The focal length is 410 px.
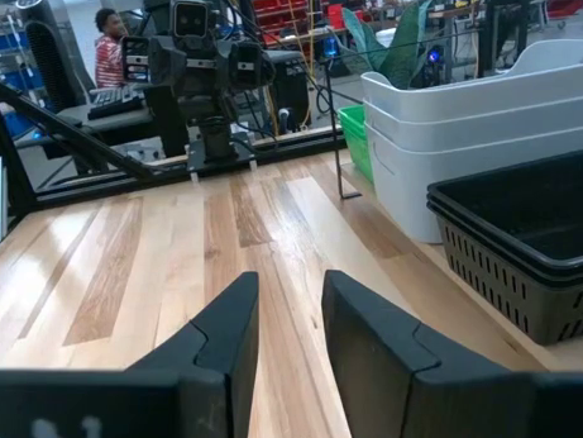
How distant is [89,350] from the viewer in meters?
0.382

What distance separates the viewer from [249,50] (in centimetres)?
63.3

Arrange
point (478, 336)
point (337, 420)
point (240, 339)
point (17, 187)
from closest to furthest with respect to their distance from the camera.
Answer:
point (240, 339)
point (337, 420)
point (478, 336)
point (17, 187)

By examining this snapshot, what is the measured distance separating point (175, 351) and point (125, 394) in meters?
0.031

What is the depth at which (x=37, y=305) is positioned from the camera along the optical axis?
0.458 m

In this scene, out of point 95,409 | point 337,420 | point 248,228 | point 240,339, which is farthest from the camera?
point 248,228

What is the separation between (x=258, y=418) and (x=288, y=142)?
639 mm

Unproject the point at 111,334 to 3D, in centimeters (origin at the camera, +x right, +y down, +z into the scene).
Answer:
(-18.2, 11.7, 39.7)

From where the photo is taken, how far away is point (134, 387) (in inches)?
1.35

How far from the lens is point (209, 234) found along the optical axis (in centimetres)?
56.8

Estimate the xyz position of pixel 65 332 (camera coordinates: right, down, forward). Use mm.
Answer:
(-238, 119, 407)

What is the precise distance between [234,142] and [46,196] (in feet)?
1.292

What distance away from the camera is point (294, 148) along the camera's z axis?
823 millimetres

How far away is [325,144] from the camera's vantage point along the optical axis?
32.82 inches

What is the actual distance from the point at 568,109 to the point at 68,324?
53.1 cm

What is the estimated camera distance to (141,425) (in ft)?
0.111

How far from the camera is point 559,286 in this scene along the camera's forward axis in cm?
27.2

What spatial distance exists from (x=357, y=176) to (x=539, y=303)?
0.406 m

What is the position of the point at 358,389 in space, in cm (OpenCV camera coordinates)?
(1.3, 3.3, 8.1)

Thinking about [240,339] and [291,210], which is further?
[291,210]

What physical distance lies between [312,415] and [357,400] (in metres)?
0.231

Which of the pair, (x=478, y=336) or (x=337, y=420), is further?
(x=478, y=336)

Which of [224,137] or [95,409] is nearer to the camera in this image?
[95,409]
